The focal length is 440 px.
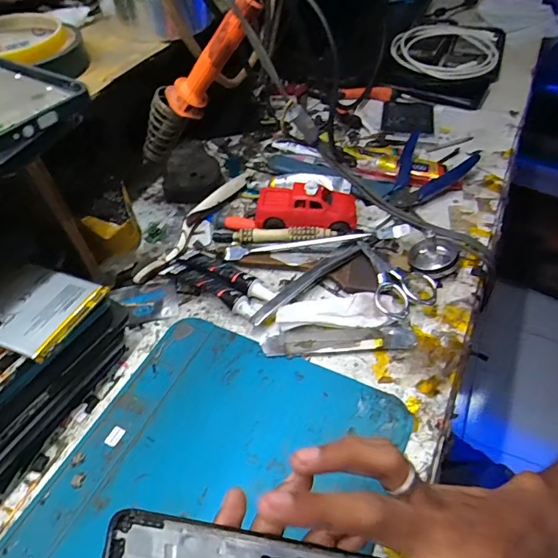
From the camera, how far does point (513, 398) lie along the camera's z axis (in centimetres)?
119.7

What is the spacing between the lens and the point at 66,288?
0.960ft

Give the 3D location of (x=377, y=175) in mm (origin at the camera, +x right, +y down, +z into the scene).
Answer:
(104, -110, 466)

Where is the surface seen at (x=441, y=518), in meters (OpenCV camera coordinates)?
(0.074, 0.109, 0.200)

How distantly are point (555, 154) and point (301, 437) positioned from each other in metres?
1.029

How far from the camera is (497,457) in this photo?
110.8 centimetres

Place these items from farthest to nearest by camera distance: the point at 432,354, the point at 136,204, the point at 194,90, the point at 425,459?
the point at 136,204
the point at 194,90
the point at 432,354
the point at 425,459

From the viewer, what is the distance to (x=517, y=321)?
4.295ft

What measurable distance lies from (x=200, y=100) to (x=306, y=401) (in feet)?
0.850

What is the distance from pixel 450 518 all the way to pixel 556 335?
1.294 meters

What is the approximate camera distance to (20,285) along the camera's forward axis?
296 mm

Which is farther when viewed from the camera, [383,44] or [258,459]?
[383,44]

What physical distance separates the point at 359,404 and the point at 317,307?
0.279ft

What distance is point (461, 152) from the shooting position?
494 mm

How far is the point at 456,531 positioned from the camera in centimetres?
19.8

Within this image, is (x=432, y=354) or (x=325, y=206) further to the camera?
(x=325, y=206)

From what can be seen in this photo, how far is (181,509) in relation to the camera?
0.266 metres

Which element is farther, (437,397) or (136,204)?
(136,204)

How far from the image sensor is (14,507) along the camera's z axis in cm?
27.8

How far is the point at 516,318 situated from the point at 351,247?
45.05 inches

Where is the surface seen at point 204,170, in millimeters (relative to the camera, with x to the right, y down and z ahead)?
(-79, -116, 467)

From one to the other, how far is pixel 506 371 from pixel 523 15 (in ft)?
2.985

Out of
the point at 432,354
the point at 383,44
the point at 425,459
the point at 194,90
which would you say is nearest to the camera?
the point at 425,459
